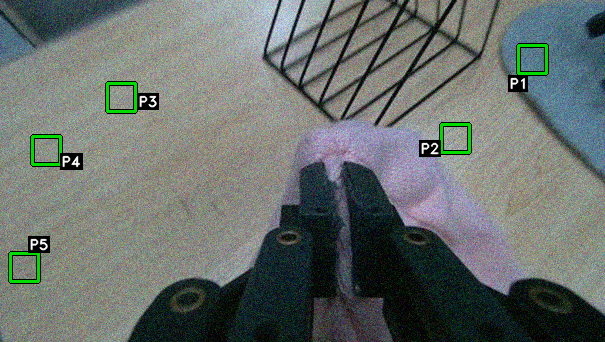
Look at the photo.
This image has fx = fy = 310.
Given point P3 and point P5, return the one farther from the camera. point P3
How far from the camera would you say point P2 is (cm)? 29.6
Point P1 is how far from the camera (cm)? 34.1
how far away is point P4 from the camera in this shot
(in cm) 29.1
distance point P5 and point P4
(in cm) 11.1
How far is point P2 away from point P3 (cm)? 34.0
